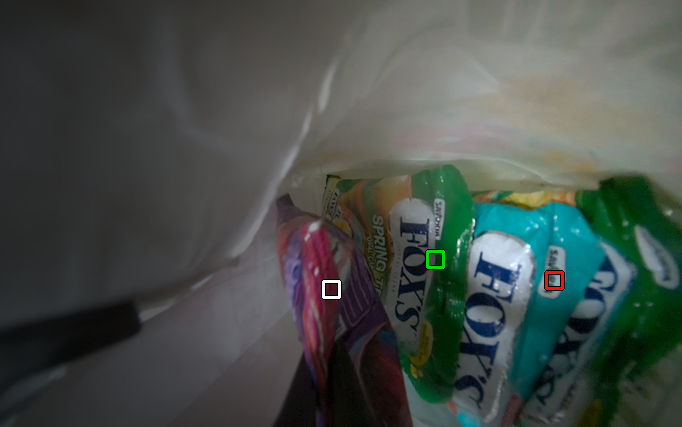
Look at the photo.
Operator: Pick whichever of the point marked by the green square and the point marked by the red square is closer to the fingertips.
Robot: closer: the point marked by the green square
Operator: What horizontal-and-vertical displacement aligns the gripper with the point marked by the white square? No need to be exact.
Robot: Go 0.00 meters to the right and 0.03 meters up.
